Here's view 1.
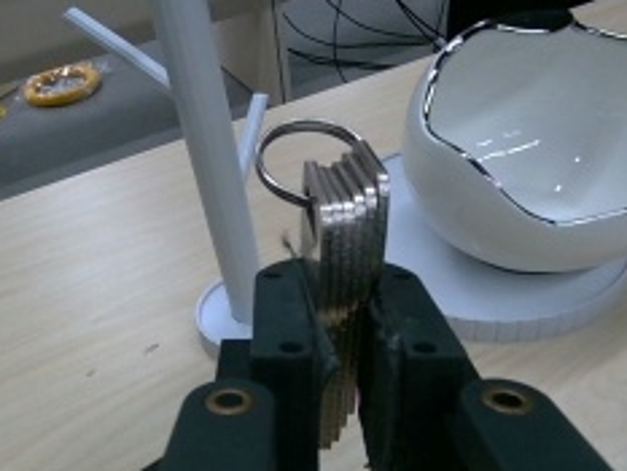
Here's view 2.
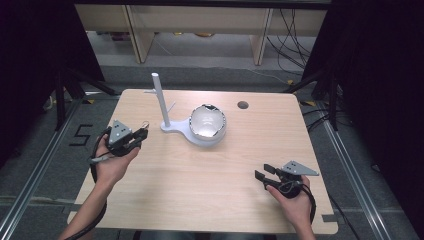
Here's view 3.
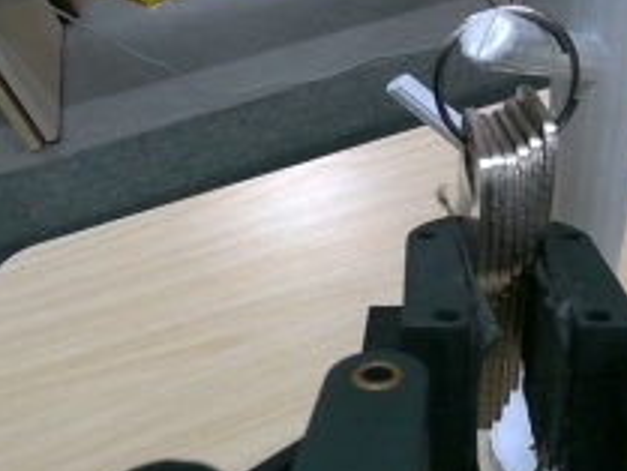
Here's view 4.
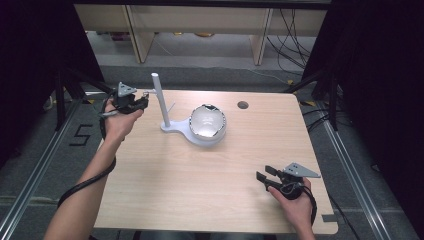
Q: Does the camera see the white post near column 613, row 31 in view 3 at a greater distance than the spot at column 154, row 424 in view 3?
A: No
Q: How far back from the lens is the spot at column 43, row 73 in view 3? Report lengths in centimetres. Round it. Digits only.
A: 177
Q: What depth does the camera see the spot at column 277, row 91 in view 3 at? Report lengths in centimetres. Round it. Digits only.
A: 166
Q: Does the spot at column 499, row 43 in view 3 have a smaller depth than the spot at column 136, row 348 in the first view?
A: Yes
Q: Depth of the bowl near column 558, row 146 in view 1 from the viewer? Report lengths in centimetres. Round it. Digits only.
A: 33
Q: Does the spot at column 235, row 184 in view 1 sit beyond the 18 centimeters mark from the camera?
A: Yes
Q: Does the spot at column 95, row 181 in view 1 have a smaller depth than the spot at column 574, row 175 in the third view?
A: No
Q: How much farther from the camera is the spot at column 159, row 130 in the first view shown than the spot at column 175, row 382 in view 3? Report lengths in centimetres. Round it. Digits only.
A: 158
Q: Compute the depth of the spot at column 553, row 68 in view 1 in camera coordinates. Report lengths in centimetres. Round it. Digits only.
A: 33
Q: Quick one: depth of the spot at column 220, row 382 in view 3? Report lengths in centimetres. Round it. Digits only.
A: 31
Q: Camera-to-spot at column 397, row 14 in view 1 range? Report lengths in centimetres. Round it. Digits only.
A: 228
